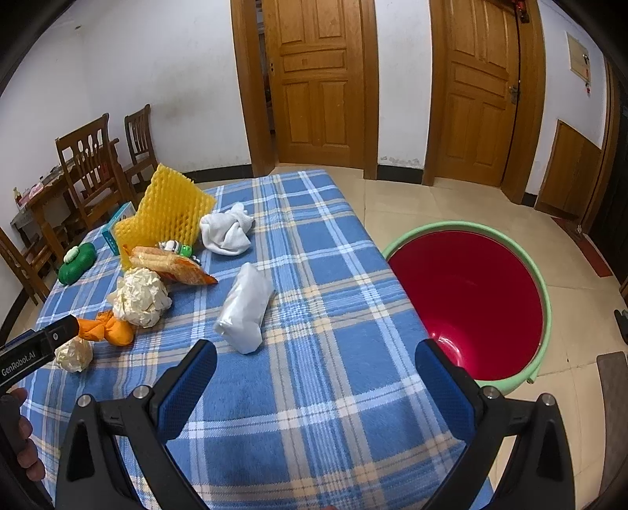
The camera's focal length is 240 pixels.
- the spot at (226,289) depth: 222 mm.
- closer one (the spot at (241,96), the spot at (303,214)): The spot at (303,214).
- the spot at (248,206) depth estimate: 340 mm.
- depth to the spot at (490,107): 1191 mm.
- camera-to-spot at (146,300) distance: 172 mm.
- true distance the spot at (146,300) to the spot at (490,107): 2296 mm.
